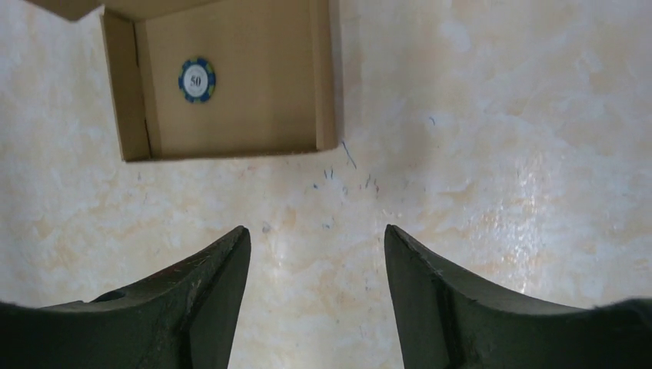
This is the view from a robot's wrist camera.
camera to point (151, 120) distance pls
0.323 meters

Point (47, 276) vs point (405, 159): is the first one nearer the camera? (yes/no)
No

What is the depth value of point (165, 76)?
0.310 meters

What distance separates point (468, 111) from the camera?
0.226 meters

